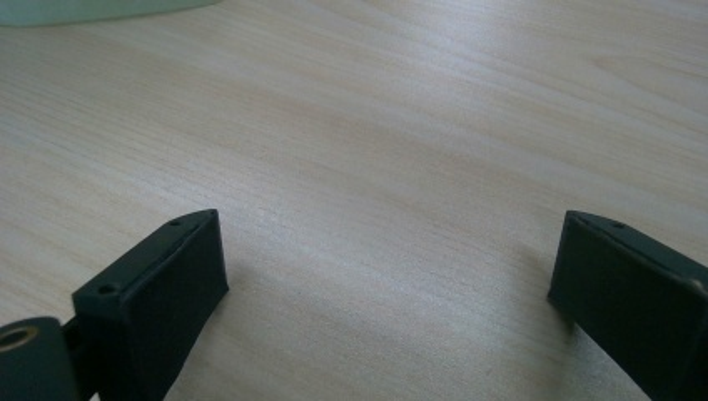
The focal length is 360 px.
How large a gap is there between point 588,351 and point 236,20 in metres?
0.168

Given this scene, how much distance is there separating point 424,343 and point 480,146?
0.218 feet

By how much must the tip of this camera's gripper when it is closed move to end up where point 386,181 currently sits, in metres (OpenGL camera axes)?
(0.002, 0.013, -0.003)

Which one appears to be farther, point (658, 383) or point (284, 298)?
point (284, 298)

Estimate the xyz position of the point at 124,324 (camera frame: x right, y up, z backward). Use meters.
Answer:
(-0.035, -0.019, -0.055)

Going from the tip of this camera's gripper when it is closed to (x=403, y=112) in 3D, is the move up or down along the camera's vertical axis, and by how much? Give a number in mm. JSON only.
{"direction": "up", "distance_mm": 38}

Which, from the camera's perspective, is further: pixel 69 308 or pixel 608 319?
pixel 69 308

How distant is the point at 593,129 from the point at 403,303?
0.091 m

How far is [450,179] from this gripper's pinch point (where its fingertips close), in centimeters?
2.6

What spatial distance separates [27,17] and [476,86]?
186 mm

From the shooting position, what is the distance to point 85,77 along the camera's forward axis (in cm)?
13.6

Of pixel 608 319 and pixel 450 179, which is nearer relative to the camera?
pixel 608 319

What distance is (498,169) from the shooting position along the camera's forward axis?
0.118 m

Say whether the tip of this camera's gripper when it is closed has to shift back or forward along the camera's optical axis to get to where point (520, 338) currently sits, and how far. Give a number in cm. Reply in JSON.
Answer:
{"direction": "back", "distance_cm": 1.8}

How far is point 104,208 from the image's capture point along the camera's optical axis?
0.111 meters

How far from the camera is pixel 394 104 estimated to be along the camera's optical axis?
130 millimetres

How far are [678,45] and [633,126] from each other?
0.166 ft

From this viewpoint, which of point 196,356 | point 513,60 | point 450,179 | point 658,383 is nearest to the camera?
point 658,383

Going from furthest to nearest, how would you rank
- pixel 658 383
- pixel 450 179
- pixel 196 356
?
pixel 450 179 → pixel 196 356 → pixel 658 383

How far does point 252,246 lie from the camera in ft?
0.346

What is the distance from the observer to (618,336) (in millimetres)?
67

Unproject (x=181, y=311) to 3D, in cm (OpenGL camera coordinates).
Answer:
(-3.3, -2.1, -6.8)

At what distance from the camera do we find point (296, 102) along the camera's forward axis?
0.131 metres

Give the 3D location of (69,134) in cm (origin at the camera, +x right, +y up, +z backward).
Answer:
(-9.8, 2.3, -12.4)

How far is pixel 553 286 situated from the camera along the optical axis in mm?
96

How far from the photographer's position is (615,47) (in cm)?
14.3

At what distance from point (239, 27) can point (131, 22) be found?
0.046 m
